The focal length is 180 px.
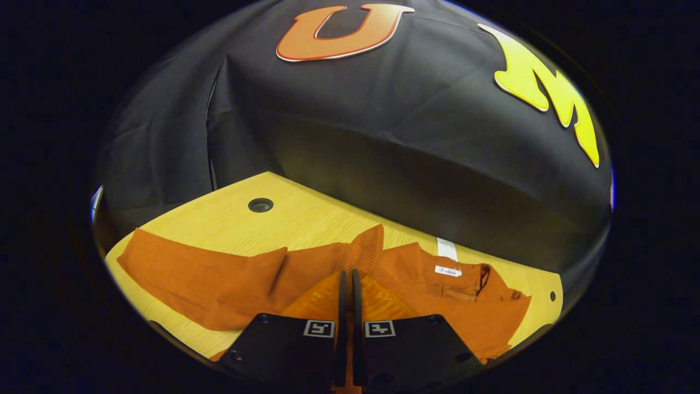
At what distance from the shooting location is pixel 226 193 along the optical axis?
34.3 cm

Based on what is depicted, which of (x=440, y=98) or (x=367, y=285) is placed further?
(x=440, y=98)

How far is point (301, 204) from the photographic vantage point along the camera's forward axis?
0.375m

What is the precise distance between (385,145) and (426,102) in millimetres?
106

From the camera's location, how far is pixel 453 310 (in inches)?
6.80

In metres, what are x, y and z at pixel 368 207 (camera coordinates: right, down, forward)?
(0.041, 0.014, 0.386)

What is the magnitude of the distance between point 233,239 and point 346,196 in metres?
0.258

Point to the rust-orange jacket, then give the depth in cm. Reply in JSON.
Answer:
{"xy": [426, 284], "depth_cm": 22.2}

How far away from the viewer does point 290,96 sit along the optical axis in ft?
0.910

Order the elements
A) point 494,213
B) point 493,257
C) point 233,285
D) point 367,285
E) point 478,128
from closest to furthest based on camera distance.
point 367,285 < point 233,285 < point 478,128 < point 494,213 < point 493,257

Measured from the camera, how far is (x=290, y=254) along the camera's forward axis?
0.241m

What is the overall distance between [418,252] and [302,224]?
214 millimetres

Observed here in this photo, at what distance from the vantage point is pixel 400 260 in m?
0.254

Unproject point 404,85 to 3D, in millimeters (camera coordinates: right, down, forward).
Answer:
(83, -200, 202)

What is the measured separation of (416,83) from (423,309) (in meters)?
0.367

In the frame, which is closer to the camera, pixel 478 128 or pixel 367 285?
pixel 367 285

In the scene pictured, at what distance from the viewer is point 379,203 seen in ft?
1.193

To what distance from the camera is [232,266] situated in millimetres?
183
